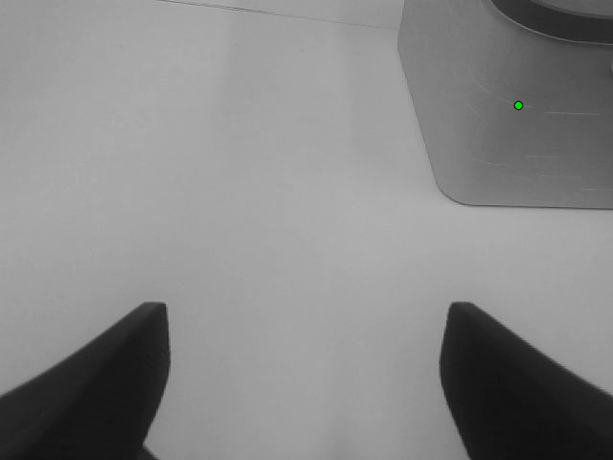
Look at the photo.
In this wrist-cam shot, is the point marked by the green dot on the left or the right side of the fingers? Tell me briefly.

Looks like right.

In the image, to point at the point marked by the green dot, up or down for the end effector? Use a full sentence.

Head up to aim at the point marked by the green dot.

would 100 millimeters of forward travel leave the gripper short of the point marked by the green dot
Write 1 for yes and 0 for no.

1

